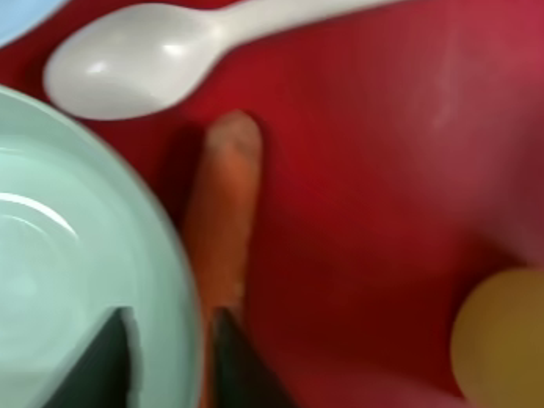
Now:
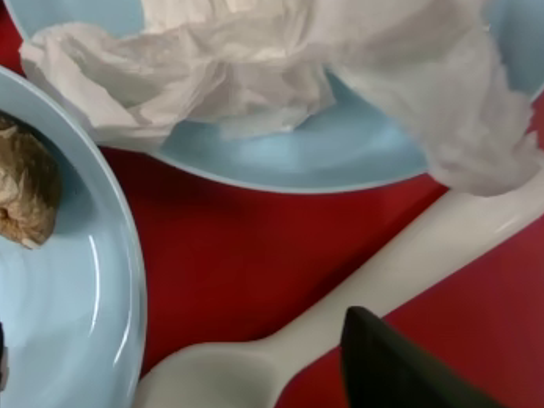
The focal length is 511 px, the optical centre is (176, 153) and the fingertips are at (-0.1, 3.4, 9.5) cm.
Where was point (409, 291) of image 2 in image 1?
[347, 3]
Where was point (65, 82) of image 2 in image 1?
out of view
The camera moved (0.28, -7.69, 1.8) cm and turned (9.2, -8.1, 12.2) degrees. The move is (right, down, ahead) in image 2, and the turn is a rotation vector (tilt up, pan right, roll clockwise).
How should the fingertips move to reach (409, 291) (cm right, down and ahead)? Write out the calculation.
Same point in image 1: (347, 3)
Lens distortion: small
With the camera's turn undone = (347, 3) rotated by (-9.2, 8.1, -12.2) degrees = (394, 42)
Parallax in y = 42 - 291 = -249 px
Pixels from centre = 42 - 153 = -111 px
Depth = (focal length · move down - pixels from centre · move ahead) / parallax = (511 · (-7.69) - (-111) · 1.8) / (-249) = (-3929.59 - (-199.8)) / (-249) = -3729.79 / (-249) = 15.0 cm
Right of the camera = (x - centre x) · depth / focal length = (409 - 176) · 15.0 / 511 = 6.8 cm
Down from the camera = (y - centre y) · depth / focal length = (291 - 153) · 15.0 / 511 = 4.1 cm
From the fingertips = (right, down, depth) - fingertips = (6.8, 4.1, 15.0) - (-0.1, 3.4, 9.5) = (6.9, 0.7, 5.5) cm
If I closed now, would that point be between the fingertips? no
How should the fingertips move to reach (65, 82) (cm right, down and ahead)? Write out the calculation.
Same point in image 1: out of view, so can't triangulate
Depth by eye ≈ 12.0 cm
Right of the camera = (x - centre x) · depth / focal length = (65 - 176) · 12.0 / 511 = -2.6 cm
Down from the camera = (y - centre y) · depth / focal length = (82 - 153) · 12.0 / 511 = -1.7 cm
From the fingertips = (right, down, depth) - fingertips = (-2.6, -1.7, 12.0) - (-0.1, 3.4, 9.5) = (-2.5, -5.1, 2.5) cm
If I closed now, would that point be between the fingertips? no
